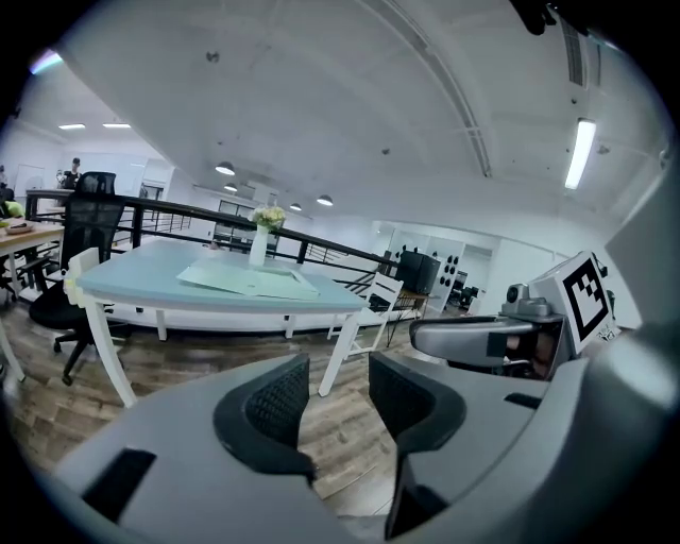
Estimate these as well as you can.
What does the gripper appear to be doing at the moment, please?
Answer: Holding nothing, with its jaws open
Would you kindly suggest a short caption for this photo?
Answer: Wrist view of a table with flowers
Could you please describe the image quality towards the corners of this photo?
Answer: The corners fade to black, as in a round fisheye view.
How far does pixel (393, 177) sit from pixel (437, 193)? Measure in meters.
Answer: 1.35 m.
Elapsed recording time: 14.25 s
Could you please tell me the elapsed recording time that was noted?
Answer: The elapsed recording time is 14.25 s.
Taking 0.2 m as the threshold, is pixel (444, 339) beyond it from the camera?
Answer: No.
